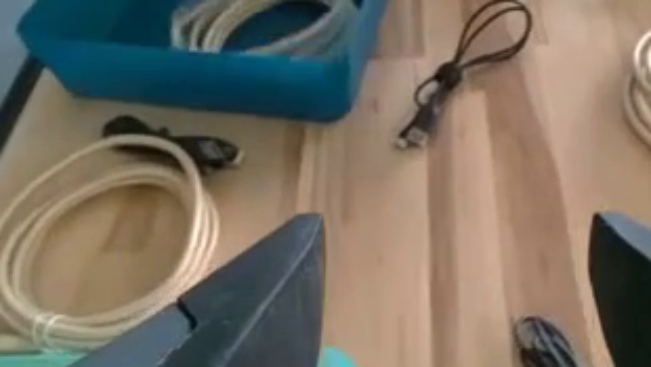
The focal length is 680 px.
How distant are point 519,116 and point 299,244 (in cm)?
41.1

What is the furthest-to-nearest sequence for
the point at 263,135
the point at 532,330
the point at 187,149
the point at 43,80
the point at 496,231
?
the point at 43,80
the point at 263,135
the point at 187,149
the point at 496,231
the point at 532,330

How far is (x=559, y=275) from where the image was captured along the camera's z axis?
395 mm

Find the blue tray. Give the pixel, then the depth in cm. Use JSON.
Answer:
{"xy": [97, 59], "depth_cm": 49.4}

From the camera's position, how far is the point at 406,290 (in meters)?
0.41

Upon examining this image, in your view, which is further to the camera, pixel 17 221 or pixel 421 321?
pixel 17 221

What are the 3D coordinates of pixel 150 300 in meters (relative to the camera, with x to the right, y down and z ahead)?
(-0.097, 0.066, 0.405)

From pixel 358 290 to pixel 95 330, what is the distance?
0.15 meters

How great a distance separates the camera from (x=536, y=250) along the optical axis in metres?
0.41

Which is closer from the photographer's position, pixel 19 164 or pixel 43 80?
pixel 19 164

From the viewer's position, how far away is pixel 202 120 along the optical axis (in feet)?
1.70

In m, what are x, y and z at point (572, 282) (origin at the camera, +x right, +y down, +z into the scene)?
(0.145, 0.058, 0.391)

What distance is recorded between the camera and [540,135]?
18.11 inches

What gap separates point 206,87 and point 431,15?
0.646ft

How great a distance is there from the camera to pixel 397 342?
1.274 feet

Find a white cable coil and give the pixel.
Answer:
[269, 11]

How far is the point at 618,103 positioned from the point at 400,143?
161 millimetres

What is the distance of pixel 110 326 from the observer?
39.9 cm

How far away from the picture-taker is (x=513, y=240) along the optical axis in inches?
16.34
